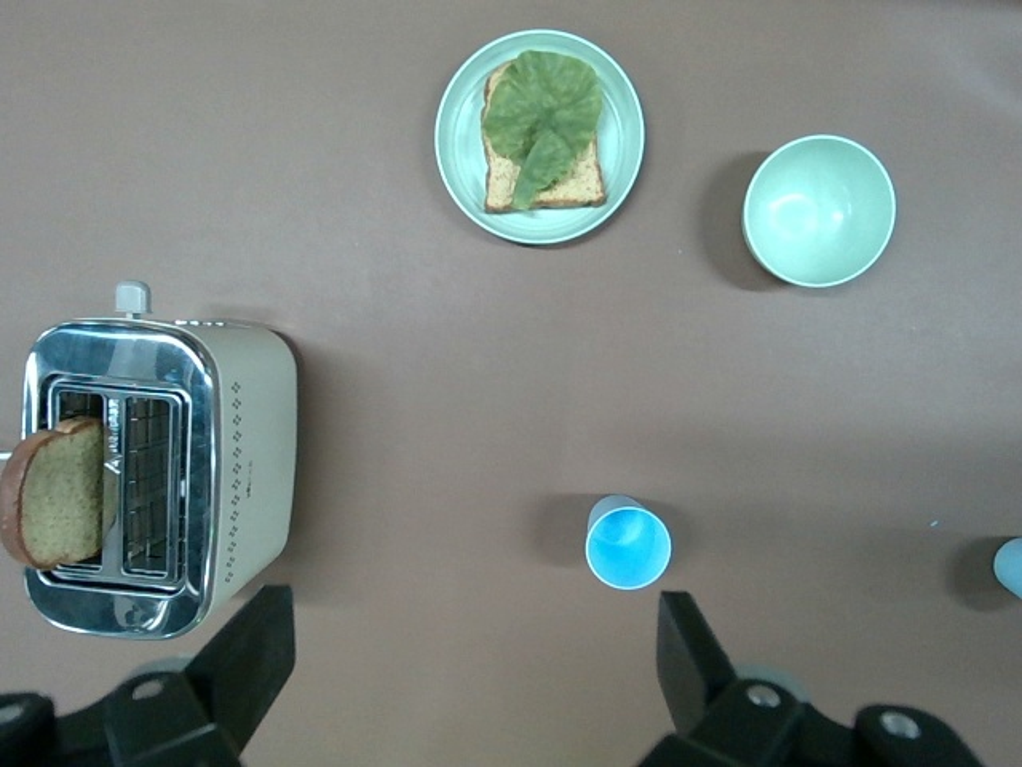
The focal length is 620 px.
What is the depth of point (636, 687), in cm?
65.7
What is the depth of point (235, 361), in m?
0.502
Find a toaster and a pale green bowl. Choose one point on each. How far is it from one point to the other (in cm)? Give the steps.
Toaster: pixel (194, 398), depth ≈ 46.1 cm
Pale green bowl: pixel (818, 216), depth ≈ 59.3 cm
Difference across the image ≈ 56.0 cm
Depth difference = 59.3 - 46.1 = 13.2 cm
Straight-line distance = √(difference across the image² + depth difference²) = √(56.0² + 13.2²) = 57.5 cm
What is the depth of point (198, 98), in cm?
61.5
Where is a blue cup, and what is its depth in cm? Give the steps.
Location: (629, 539)
Edges: (586, 542), (671, 542)
Apparent size = 671 - 586 = 85 px
Real size ≈ 8.5 cm
Distance from the camera = focal length × real size / apparent size = 620 × 8.5 / 85 = 62.0 cm
